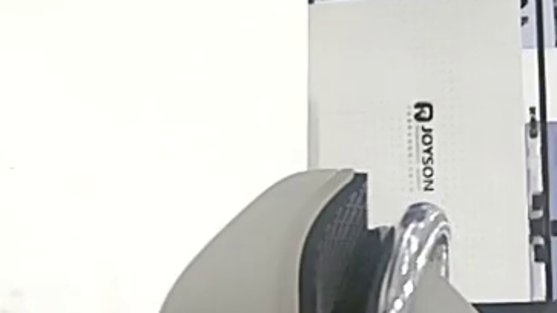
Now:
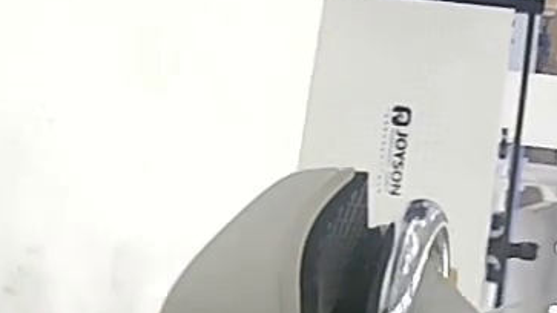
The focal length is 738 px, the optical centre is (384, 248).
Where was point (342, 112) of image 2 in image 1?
[358, 117]
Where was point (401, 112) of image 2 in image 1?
[422, 108]
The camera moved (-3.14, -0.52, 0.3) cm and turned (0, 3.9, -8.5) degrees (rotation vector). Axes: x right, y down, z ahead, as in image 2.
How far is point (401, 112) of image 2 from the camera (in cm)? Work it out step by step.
Match in image 1: (422, 108)
Lens distortion: small
Without the rotation = (422, 108) rotated by (0, -3.9, 8.5) degrees = (392, 112)
Parallax in x = 392 - 401 = -9 px, too small to triangulate
Estimated depth ≈ 322.1 cm
